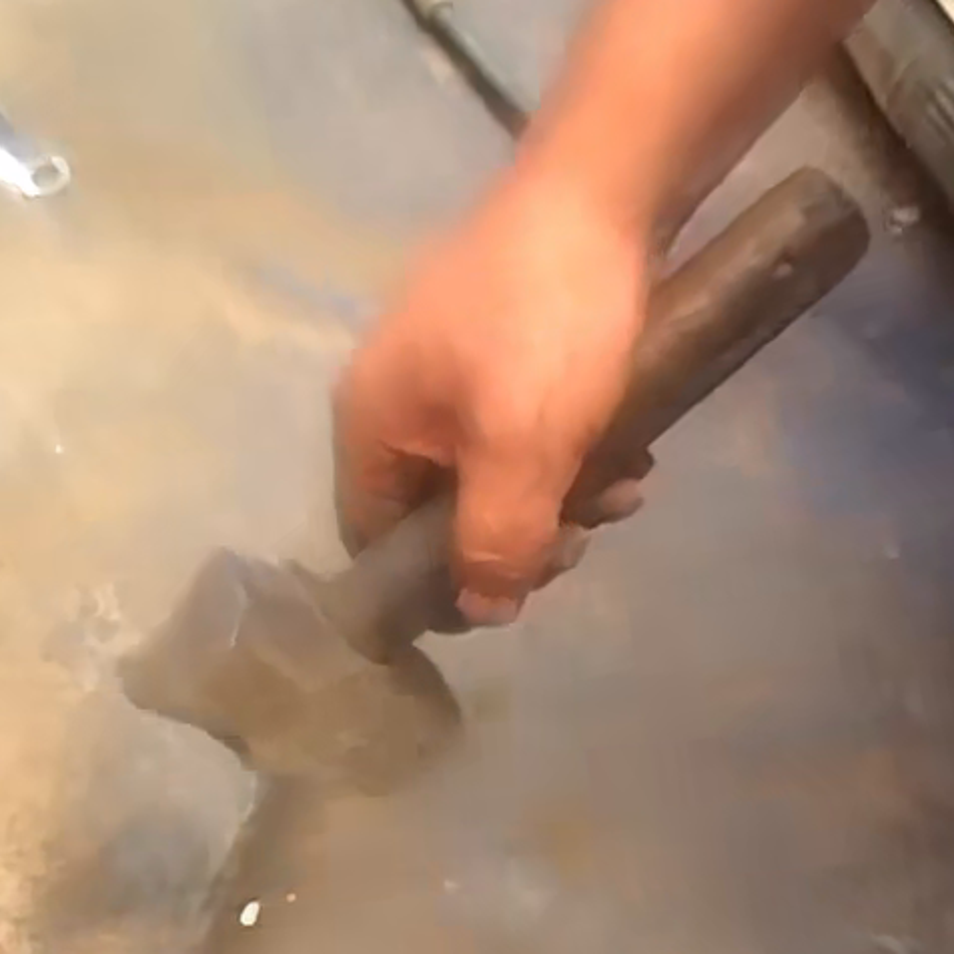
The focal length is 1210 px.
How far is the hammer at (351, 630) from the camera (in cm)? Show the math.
Edge pixels: (815, 166), (290, 780)
Real size across the line of sight: about 23.6 cm
Size in pixels = sqrt((815 - 290)^2 + (780 - 166)^2) = 808 px
Depth = focal length * real size / size in pixels = 1210 * 23.6 / 808 = 35.3 cm
